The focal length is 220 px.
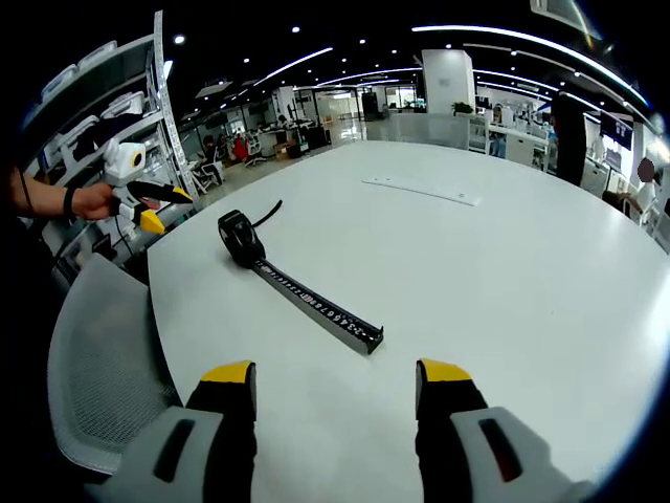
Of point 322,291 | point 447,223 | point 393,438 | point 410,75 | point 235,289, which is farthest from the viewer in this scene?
point 410,75

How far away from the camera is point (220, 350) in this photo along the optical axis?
0.23m

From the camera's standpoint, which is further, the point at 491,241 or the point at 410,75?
the point at 410,75

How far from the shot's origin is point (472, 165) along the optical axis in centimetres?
62.1

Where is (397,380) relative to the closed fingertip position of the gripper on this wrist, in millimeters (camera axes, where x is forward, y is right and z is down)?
(53, 50, 52)

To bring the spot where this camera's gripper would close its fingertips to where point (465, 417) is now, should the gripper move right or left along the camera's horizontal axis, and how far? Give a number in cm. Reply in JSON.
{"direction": "right", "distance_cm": 3.8}

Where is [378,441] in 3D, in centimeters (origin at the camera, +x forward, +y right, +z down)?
(13.5, 3.3, 15.2)

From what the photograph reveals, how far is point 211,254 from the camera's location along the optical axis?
0.41 metres

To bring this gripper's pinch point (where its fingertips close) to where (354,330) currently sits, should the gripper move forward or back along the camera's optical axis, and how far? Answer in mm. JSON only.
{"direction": "forward", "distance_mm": 90}

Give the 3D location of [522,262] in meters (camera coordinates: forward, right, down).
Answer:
(0.255, 0.285, 0.006)

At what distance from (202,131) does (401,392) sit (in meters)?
6.68

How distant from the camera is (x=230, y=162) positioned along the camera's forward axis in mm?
4729

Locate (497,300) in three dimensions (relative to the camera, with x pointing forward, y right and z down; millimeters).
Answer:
(220, 197, 52)

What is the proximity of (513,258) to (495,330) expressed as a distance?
0.15 metres

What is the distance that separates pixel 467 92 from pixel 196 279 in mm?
5290

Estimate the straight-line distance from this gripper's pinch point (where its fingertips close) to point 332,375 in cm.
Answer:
8.6

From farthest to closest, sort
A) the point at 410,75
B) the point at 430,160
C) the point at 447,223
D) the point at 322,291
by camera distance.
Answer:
the point at 410,75 > the point at 430,160 > the point at 447,223 > the point at 322,291

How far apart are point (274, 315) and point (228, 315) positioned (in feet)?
0.24

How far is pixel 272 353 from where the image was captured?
0.22 m

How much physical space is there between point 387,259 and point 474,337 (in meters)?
0.17

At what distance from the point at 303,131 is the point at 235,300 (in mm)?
4914

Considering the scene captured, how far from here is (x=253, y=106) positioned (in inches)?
188.62

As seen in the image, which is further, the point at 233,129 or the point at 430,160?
the point at 233,129

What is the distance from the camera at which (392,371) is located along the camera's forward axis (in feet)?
0.61

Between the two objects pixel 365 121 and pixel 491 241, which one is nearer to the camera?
pixel 491 241

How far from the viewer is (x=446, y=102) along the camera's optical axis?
347.4cm

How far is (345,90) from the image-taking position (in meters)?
4.81
